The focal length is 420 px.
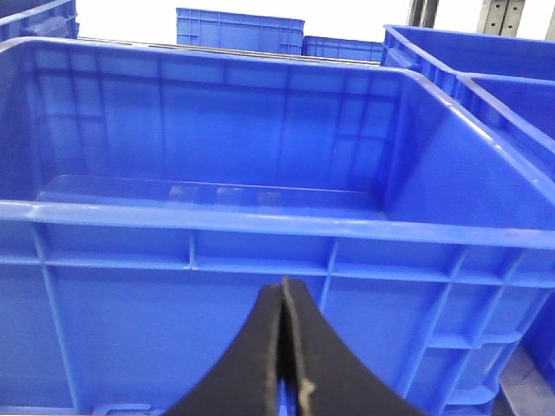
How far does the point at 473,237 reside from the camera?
19.6cm

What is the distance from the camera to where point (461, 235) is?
19.6 centimetres

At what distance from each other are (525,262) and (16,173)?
420 millimetres

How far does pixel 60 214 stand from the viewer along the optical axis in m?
0.18

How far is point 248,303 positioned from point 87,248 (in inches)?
3.19

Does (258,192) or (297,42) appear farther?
(297,42)

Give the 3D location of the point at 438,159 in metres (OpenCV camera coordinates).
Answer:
(0.137, -0.034, 0.370)

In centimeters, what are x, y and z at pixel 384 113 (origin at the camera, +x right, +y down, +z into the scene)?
(11.4, -9.3, 46.7)

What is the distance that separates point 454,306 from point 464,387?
7.6cm

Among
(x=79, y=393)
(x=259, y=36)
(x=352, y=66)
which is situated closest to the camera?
(x=79, y=393)

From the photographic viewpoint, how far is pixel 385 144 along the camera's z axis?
479 mm

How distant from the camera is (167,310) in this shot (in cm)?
21.8

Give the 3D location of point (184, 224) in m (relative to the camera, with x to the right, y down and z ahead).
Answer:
(-0.042, 0.011, 0.184)

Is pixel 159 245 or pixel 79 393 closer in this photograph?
pixel 159 245

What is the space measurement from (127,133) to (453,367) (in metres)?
0.38

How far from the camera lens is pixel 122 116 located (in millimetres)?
452

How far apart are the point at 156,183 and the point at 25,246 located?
301 mm

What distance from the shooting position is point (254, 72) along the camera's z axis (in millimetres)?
436

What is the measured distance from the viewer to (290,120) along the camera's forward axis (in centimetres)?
46.5

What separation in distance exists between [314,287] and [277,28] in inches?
39.93

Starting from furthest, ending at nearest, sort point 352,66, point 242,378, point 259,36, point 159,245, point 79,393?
point 259,36
point 352,66
point 79,393
point 159,245
point 242,378

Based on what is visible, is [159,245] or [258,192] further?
[258,192]

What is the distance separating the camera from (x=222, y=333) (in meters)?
0.23
